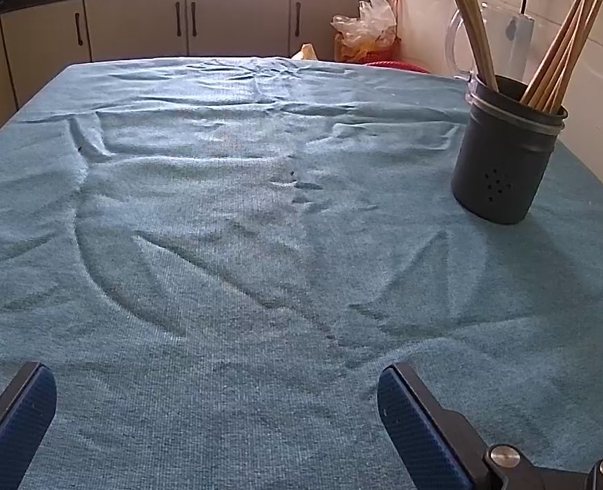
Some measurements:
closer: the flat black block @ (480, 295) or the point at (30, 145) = no flat black block visible
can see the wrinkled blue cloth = yes
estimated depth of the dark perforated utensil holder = 0.290 meters
